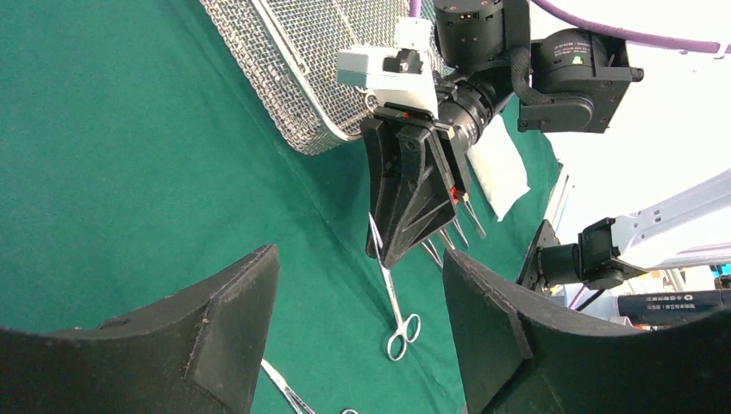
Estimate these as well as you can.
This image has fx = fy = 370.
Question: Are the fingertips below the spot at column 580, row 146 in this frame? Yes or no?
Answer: yes

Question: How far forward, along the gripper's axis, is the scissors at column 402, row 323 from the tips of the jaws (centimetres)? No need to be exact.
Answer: 7

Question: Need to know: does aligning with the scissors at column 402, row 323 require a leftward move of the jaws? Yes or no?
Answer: no

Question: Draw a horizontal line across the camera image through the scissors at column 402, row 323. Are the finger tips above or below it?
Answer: above

